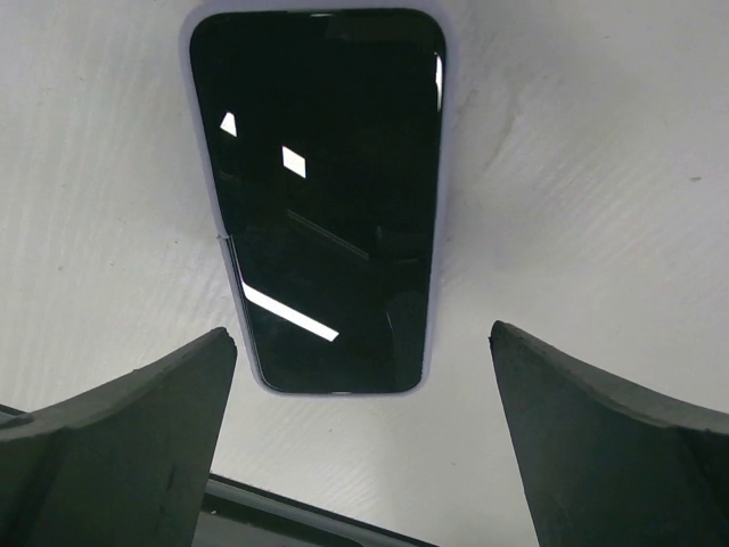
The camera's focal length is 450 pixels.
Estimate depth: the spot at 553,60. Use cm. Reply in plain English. The spot at 553,60 sits about 12.9 centimeters away.
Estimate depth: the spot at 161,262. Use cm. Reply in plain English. The spot at 161,262 sits about 16.9 centimeters away.
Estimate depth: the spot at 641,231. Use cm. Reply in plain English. The spot at 641,231 sits about 16.2 centimeters away.
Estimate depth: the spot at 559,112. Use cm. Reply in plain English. The spot at 559,112 sits about 13.7 centimeters away.
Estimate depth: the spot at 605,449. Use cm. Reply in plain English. The spot at 605,449 sits about 7.8 centimeters away.
